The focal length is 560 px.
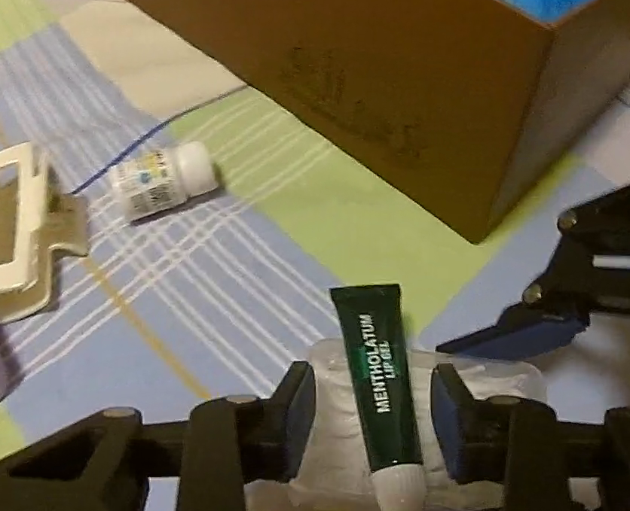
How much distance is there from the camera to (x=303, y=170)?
0.895ft

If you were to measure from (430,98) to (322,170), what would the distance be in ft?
0.256

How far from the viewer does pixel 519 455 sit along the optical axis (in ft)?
0.255

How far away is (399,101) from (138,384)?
156 mm

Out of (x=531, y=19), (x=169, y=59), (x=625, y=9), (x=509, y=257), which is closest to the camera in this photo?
(x=531, y=19)

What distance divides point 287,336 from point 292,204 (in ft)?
0.222

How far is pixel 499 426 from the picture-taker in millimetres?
95

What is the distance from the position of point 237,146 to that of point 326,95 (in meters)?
0.054

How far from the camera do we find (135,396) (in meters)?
0.207

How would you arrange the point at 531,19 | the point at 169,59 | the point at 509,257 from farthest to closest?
the point at 169,59, the point at 509,257, the point at 531,19

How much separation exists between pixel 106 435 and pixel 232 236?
166mm

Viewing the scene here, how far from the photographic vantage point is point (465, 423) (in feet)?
0.324

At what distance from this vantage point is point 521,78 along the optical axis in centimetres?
16.9

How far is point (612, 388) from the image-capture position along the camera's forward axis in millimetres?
206

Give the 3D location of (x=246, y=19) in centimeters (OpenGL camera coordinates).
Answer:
(-3.8, 12.2, -27.3)

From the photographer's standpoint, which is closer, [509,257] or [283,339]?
[283,339]

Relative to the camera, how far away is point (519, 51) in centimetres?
16.3

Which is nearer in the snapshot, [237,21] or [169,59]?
[237,21]

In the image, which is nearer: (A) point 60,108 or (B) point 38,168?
(B) point 38,168

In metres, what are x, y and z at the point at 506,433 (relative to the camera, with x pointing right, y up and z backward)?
(0.034, -0.032, -0.093)

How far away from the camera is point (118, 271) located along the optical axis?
24.0cm

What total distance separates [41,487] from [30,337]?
0.176 m

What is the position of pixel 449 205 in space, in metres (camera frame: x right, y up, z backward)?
(0.059, 0.022, -0.241)
